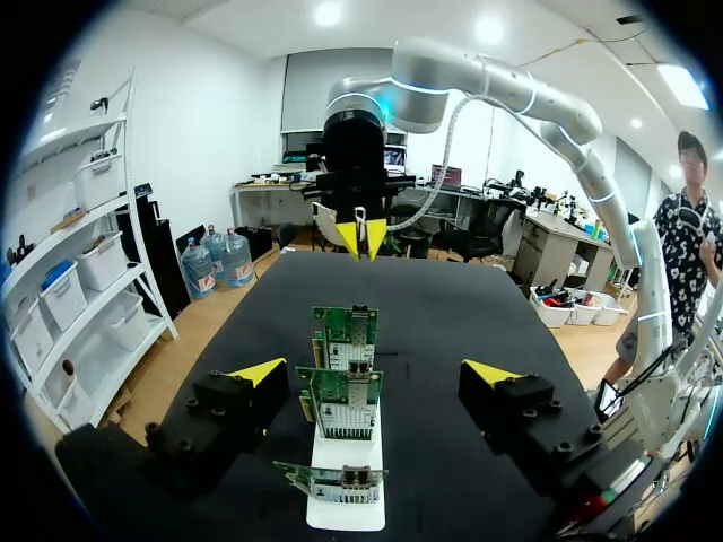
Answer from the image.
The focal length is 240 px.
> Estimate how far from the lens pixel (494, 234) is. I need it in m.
1.81
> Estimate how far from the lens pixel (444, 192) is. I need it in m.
2.31
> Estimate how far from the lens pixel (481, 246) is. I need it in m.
1.78
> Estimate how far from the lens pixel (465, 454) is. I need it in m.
0.22
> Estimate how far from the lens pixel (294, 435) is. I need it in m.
0.23
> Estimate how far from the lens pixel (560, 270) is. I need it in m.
1.58
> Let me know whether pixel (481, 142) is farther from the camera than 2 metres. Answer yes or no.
Yes
